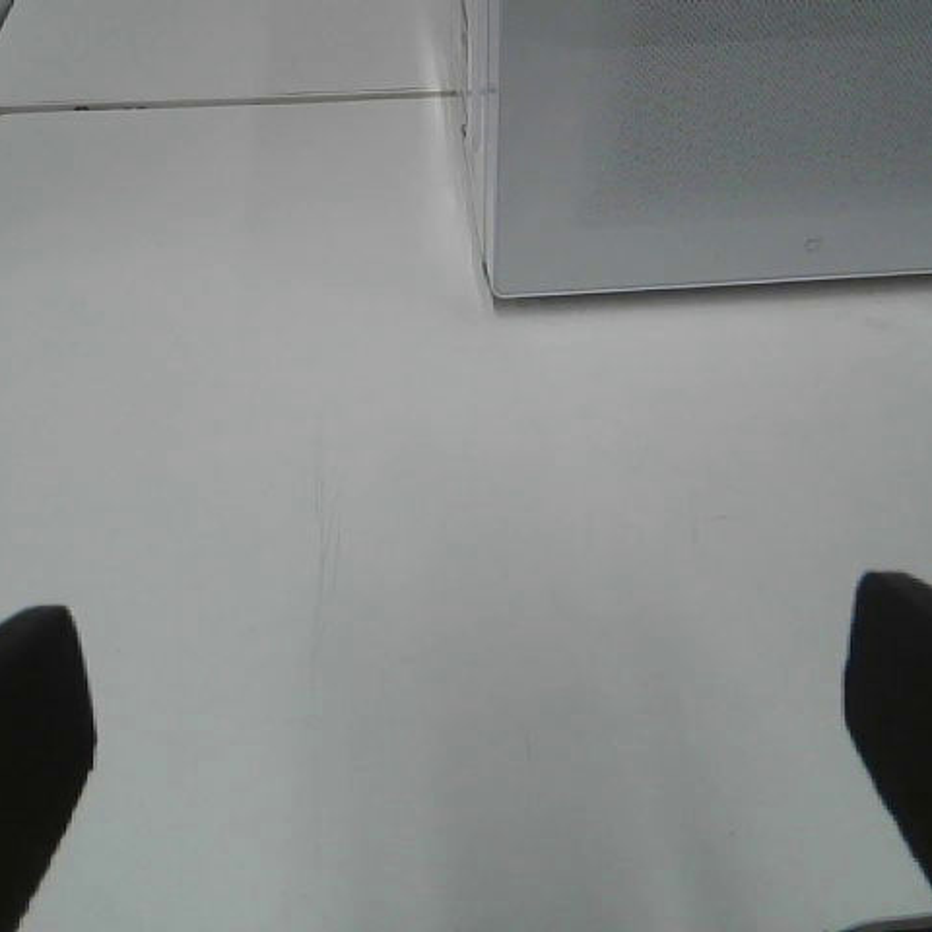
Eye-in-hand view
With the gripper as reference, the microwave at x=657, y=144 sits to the right.
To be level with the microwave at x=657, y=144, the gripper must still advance 37.2 cm.
